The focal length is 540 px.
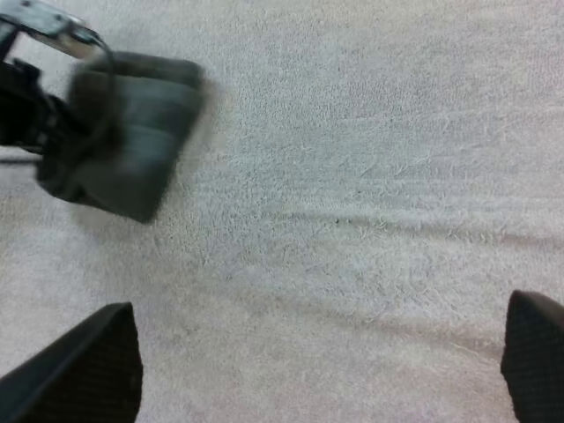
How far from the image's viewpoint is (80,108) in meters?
0.52

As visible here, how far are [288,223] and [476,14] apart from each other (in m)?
0.22

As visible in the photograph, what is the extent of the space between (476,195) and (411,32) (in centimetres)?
15.1

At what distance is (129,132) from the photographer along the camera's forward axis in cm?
48.8

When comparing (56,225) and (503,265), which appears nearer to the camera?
(503,265)

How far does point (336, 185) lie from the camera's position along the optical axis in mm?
425

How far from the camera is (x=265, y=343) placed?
41.2 cm

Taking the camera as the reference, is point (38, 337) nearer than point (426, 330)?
No

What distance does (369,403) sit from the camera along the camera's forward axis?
36.5 centimetres

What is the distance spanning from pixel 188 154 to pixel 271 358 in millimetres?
208

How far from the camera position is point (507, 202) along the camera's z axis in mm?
365

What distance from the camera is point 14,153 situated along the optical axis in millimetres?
617

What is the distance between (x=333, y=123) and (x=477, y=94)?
11.2 cm

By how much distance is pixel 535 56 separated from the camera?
0.39 metres

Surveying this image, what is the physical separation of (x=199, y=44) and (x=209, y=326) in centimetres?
28.2

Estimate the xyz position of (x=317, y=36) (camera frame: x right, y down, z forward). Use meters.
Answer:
(0.026, -0.162, 0.477)

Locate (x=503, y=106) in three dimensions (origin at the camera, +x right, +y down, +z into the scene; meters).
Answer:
(0.153, -0.081, 0.385)

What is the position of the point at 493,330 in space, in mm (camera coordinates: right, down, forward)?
(131, 71, 345)

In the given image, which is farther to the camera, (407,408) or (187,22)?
(187,22)

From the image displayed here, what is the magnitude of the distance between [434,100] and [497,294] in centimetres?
15.3

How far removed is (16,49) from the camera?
0.68 metres
